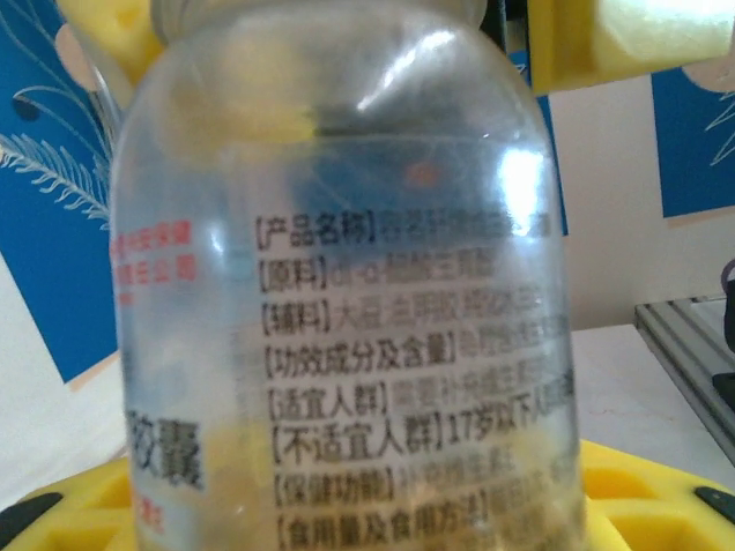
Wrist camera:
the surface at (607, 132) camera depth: 0.605 meters.
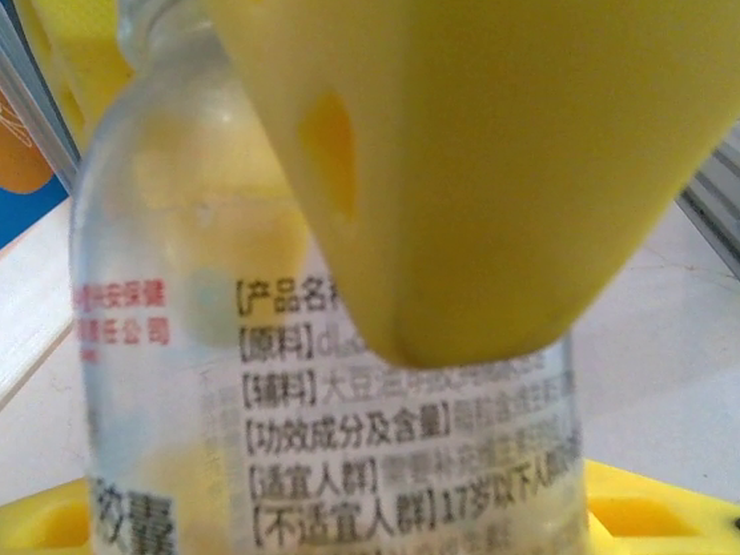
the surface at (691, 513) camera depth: 0.066 meters.
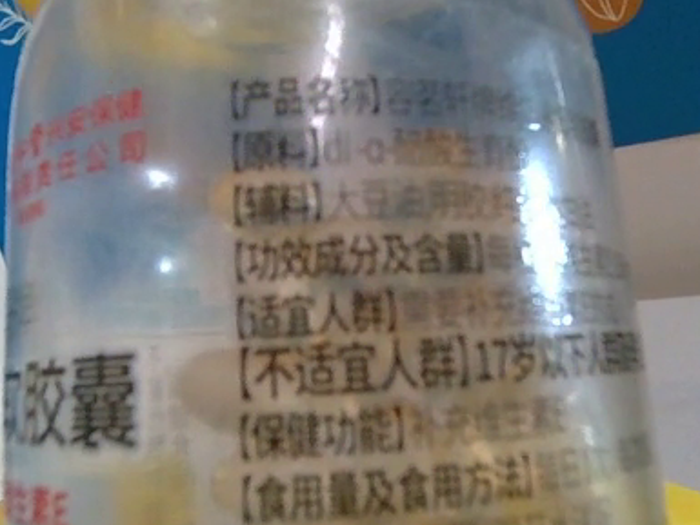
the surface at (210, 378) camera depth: 0.047 meters.
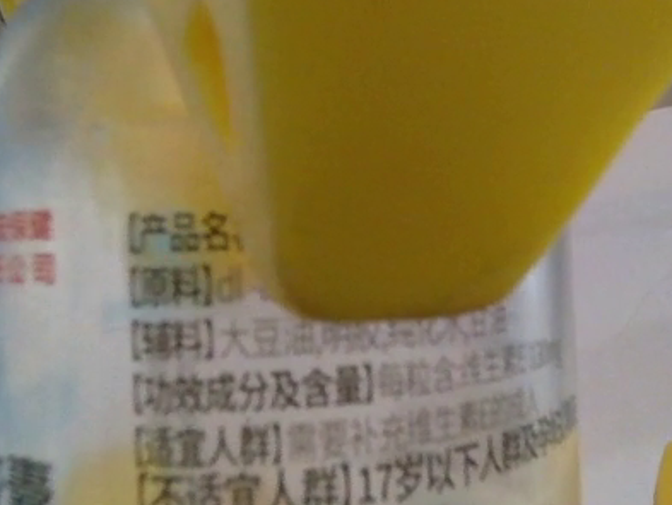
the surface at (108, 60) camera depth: 0.042 meters.
